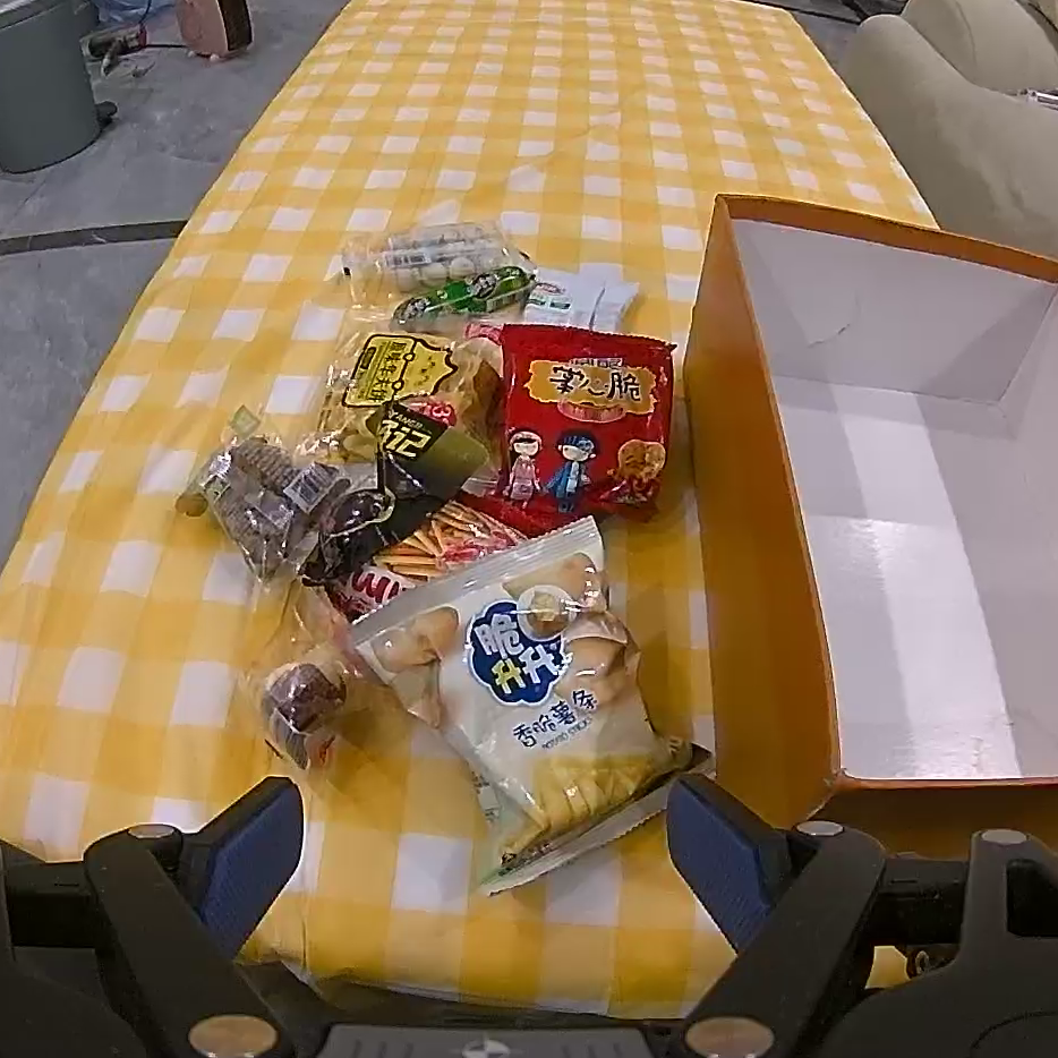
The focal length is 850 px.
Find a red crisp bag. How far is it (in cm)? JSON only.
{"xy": [586, 419], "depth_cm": 40.0}
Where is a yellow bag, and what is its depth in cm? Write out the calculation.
Location: (408, 380)
Opposite edges: (324, 383), (490, 405)
Apparent span = √((490 − 324)² + (405 − 383)²) = 167 px
True span ≈ 8.7 cm
Distance from the camera = focal length × true span ÷ apparent span = 850 × 8.7 ÷ 167 = 44.3 cm
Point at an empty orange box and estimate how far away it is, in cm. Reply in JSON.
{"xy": [753, 538], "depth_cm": 29.7}
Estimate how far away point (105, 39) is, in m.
1.92
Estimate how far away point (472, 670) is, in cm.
29.5
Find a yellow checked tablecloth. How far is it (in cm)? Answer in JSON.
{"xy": [538, 85], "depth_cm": 69.9}
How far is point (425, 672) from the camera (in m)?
0.29
